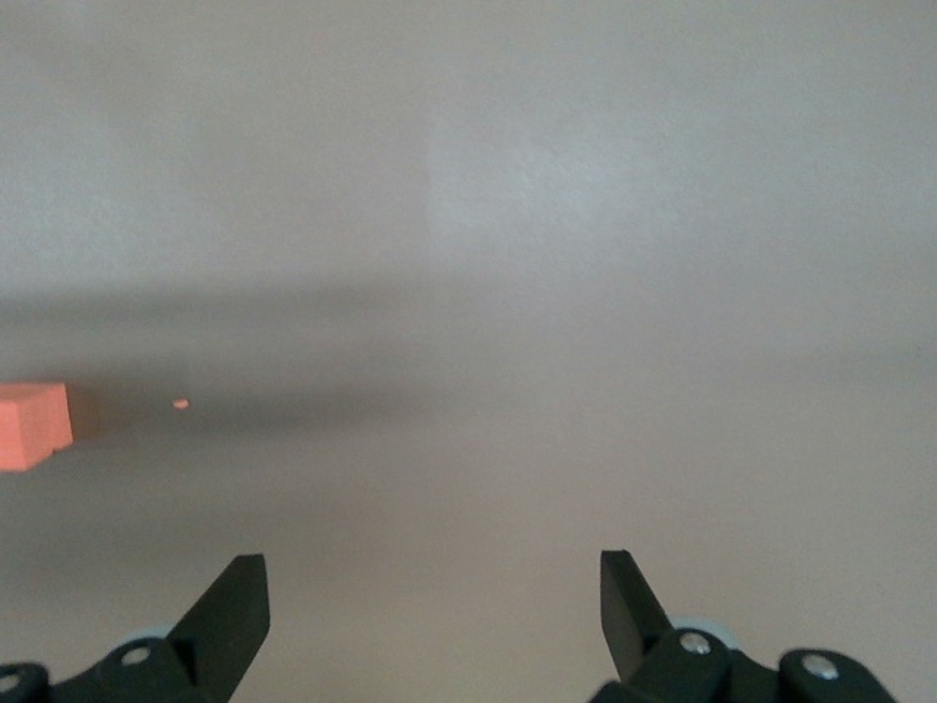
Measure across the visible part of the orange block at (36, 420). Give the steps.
True size ≈ 7.6 cm
Endpoints: (36, 382), (36, 465)
Size in pixels = 465 - 382 = 83 px
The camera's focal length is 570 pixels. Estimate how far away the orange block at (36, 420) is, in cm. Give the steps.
Distance from the camera = focal length × true size / size in pixels = 570 × 7.6 / 83 = 52.2 cm
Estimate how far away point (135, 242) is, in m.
0.499
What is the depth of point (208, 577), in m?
0.571
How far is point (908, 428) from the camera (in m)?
0.564
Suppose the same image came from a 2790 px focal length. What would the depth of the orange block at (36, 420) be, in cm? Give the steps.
Distance from the camera = focal length × true size / size in pixels = 2790 × 7.6 / 83 = 255.5 cm
